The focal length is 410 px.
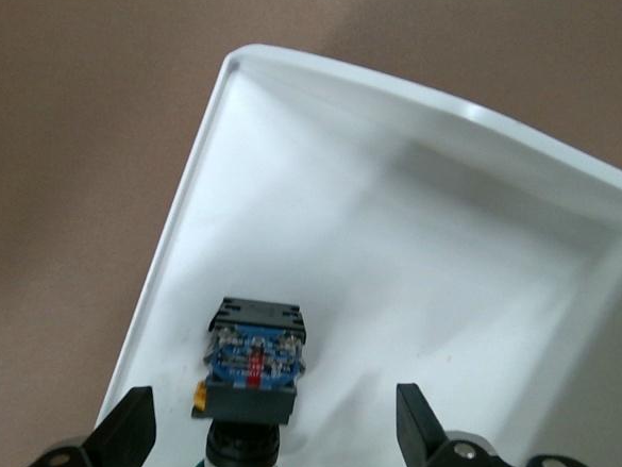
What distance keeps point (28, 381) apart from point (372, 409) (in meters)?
0.21

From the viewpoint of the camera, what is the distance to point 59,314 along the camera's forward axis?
239mm

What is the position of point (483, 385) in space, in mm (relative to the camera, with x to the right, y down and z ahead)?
(80, 71, 191)

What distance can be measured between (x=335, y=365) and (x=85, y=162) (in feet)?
0.57

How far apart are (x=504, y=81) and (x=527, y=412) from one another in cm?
18.0

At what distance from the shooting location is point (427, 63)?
0.774 ft

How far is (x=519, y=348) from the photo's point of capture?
191 millimetres

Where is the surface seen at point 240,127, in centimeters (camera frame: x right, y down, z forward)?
(-2.6, -4.0, 15.4)

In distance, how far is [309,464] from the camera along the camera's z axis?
0.604 feet

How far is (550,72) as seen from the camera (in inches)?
9.62

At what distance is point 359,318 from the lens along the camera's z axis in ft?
0.58

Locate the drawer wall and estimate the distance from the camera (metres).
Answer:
[199,187], 0.155 metres

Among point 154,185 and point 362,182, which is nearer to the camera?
point 362,182

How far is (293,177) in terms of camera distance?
0.16m

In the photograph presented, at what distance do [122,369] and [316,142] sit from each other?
0.394 ft

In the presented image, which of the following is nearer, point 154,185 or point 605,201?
point 605,201

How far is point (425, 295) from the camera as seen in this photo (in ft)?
0.59
